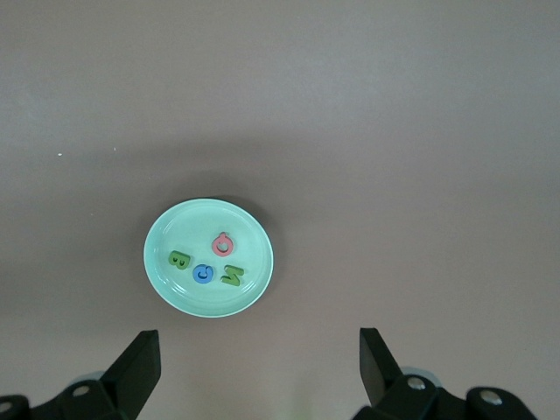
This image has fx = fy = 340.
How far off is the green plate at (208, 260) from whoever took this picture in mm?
542 mm

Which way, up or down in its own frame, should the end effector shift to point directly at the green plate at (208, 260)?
Down

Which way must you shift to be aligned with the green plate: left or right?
Left

